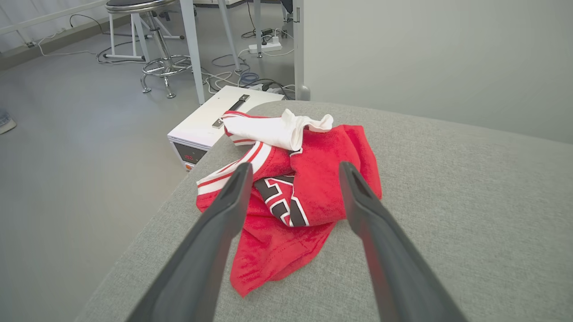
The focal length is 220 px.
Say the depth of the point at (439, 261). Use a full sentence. The camera is separated from the point at (439, 261) by 20.0 centimetres.
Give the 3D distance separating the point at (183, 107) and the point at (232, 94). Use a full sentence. A string stretched from the point at (183, 107) to the point at (232, 94) would measure 44.7 centimetres.
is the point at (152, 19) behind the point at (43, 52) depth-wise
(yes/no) no
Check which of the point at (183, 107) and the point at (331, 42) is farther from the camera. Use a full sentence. Comparing the point at (183, 107) with the point at (331, 42), the object at greater depth is the point at (183, 107).
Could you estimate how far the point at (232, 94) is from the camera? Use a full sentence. The point at (232, 94) is at a depth of 82.9 centimetres.
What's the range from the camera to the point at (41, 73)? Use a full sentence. Relative to the camera, the point at (41, 73) sits at a depth of 158.4 centimetres.
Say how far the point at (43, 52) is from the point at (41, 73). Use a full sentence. The segment joining the point at (43, 52) and the point at (41, 73) has a length of 46.2 centimetres.
